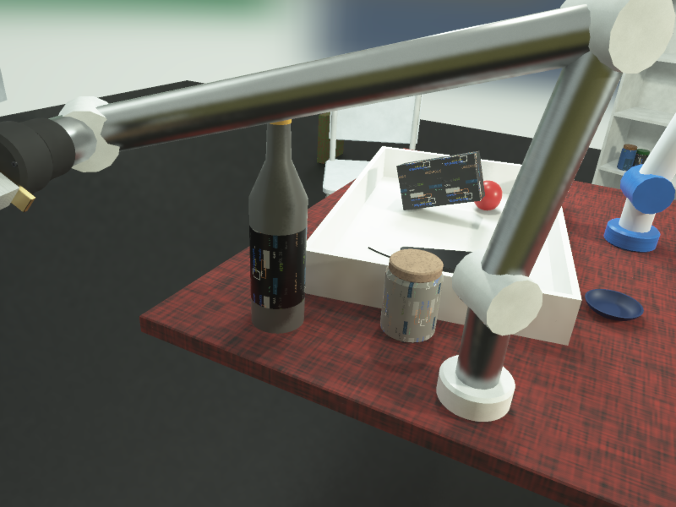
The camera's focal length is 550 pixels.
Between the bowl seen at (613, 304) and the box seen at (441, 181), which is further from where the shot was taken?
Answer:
The box
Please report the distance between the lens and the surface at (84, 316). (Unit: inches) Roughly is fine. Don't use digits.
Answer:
Eighty-six inches
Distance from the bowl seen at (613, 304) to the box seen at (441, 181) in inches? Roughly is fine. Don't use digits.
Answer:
Sixteen inches
